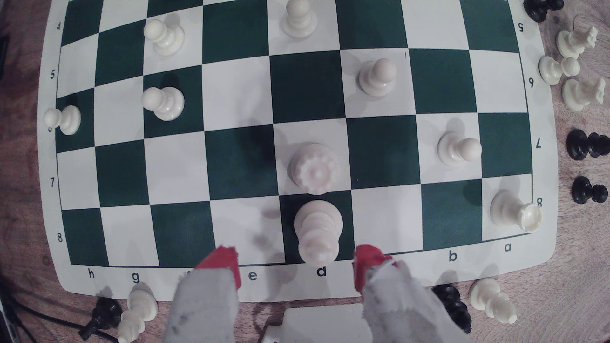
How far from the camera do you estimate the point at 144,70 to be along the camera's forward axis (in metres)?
0.19

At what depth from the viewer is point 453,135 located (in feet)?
0.64

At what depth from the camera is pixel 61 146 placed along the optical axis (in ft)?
0.63

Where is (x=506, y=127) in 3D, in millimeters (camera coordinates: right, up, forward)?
(107, 30, 200)

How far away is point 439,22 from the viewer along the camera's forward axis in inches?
7.64

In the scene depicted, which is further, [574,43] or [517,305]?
[517,305]

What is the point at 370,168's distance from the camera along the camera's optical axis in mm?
200

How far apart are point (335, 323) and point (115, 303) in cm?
13.9

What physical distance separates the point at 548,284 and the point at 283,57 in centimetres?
22.0

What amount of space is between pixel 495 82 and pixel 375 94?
2.91 inches

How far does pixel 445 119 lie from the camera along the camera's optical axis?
19.9 centimetres

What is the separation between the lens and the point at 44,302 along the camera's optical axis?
0.672 feet

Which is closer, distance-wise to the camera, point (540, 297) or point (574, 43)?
point (574, 43)

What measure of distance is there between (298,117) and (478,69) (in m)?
0.10

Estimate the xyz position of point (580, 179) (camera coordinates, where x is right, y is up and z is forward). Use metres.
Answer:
(0.171, 0.000, 0.202)

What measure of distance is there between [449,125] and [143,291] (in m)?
0.20

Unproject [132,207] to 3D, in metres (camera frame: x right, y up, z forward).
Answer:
(-0.106, -0.016, 0.198)

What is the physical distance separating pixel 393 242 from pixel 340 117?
0.07 metres

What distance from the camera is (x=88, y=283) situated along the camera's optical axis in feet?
0.66

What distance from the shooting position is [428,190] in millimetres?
202
